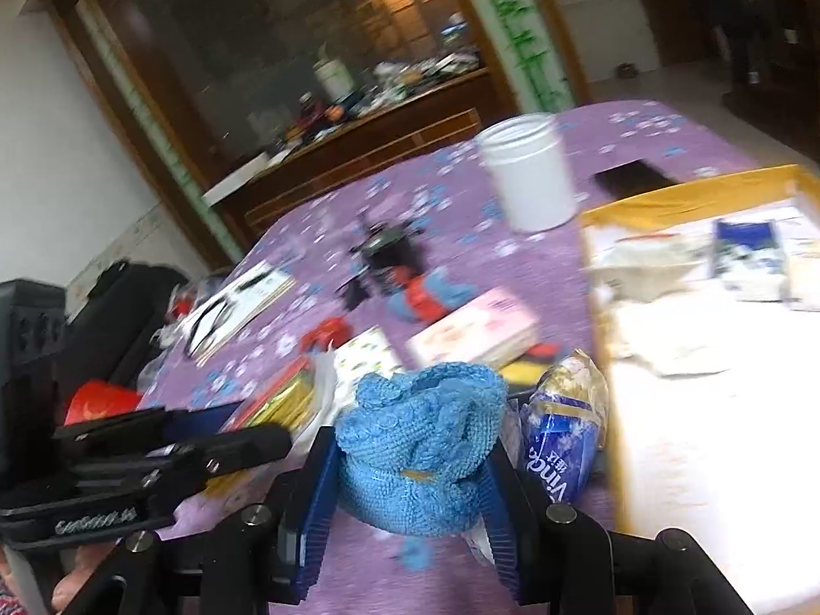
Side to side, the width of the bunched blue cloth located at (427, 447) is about 4.1 centimeters.
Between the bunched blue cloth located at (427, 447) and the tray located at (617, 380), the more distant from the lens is the tray.
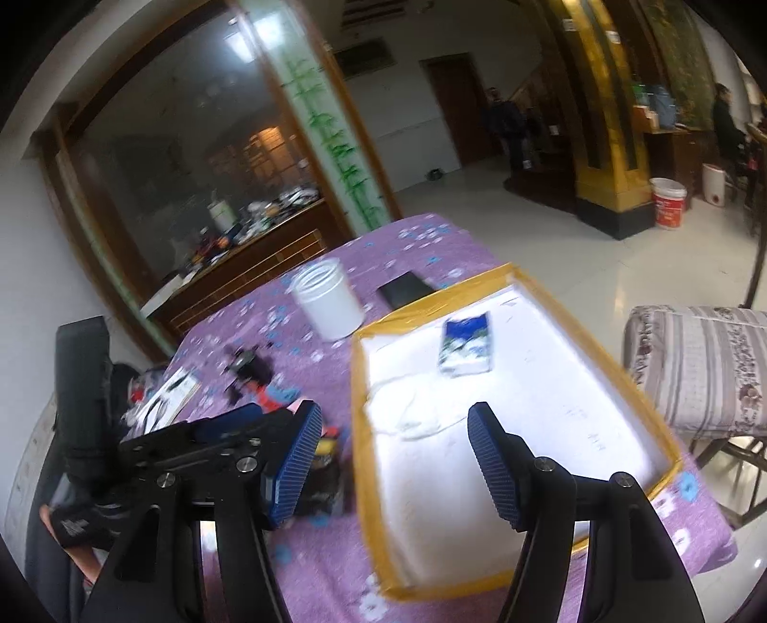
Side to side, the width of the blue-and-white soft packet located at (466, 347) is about 5.7 centimeters.
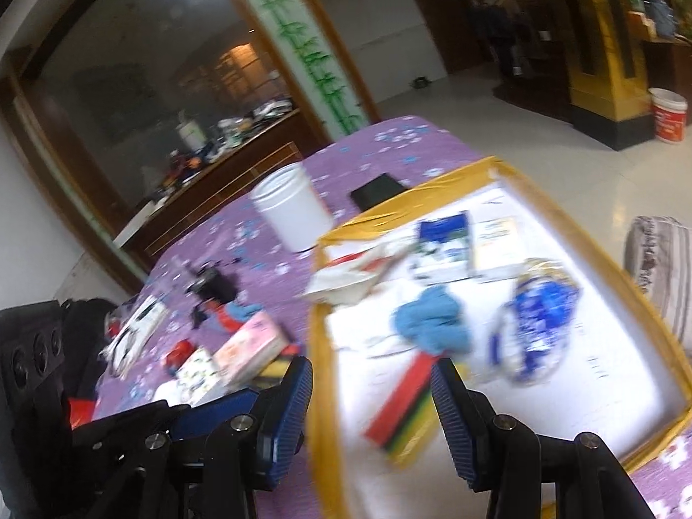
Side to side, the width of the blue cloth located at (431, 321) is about 4.2 centimeters.
